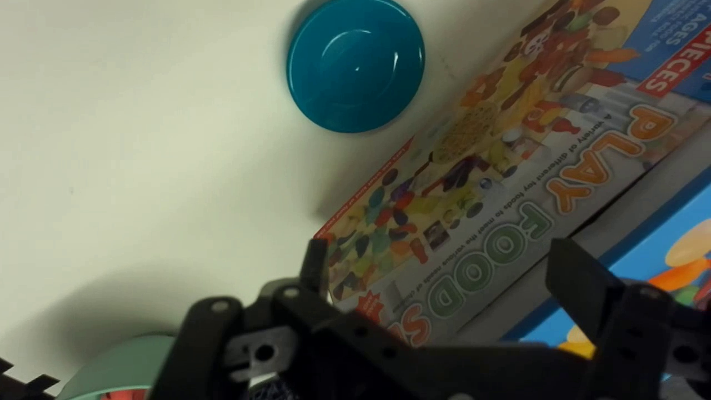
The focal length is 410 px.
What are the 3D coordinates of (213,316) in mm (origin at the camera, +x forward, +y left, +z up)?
(104, 37, -29)

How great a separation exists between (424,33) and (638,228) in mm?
198

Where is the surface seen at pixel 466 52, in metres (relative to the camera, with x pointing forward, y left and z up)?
(0.312, -0.082, 0.115)

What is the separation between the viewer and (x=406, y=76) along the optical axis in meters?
0.305

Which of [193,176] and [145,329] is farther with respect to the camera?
[145,329]

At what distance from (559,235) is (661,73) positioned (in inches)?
3.66

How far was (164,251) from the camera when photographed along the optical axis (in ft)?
1.176

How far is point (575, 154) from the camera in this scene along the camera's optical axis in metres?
0.209

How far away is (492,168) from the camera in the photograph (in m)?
0.248

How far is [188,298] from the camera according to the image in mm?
395

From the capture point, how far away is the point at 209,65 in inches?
10.98

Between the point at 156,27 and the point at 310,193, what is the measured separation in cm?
16.5

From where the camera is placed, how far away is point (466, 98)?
1.010 ft

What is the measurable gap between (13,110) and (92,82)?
5.5 centimetres

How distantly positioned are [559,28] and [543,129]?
0.292ft

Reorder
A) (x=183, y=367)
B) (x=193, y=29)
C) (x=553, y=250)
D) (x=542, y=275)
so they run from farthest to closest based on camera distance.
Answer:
1. (x=193, y=29)
2. (x=542, y=275)
3. (x=553, y=250)
4. (x=183, y=367)

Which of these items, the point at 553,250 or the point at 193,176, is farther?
the point at 193,176

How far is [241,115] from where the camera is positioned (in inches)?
11.92

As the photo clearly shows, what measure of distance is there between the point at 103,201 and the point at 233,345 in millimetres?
277

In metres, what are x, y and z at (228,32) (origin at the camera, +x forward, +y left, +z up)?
(0.270, 0.086, 0.112)

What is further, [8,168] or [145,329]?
[145,329]

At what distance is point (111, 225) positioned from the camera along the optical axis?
333mm

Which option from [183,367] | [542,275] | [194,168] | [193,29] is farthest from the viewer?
[194,168]
